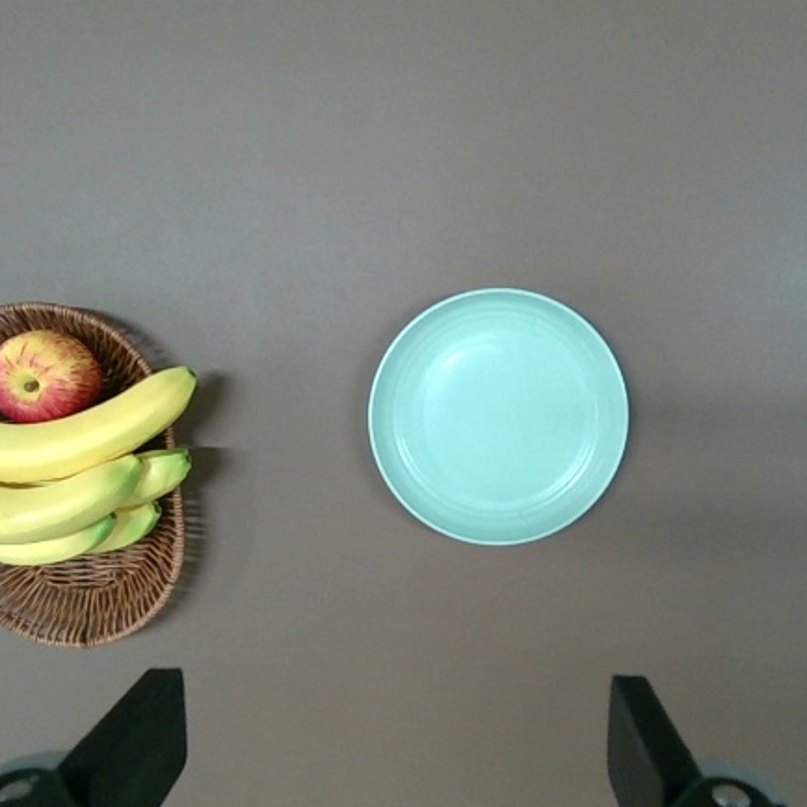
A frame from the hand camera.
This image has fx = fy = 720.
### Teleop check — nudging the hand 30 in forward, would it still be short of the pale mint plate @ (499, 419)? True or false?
False

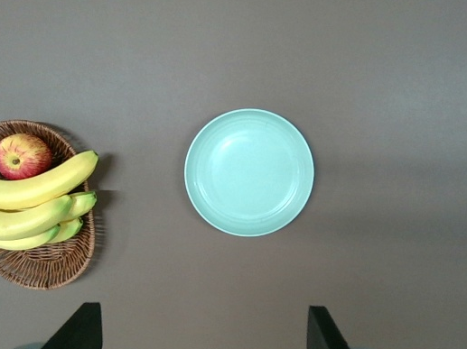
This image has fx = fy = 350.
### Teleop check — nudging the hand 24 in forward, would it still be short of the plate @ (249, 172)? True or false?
False

